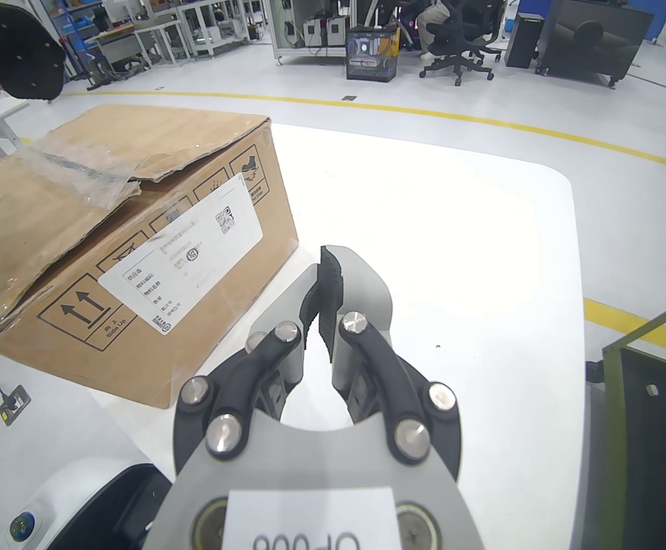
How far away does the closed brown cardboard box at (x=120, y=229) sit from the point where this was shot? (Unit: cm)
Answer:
approx. 15cm
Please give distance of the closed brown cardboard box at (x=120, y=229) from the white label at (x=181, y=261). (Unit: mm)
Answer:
approx. 50mm
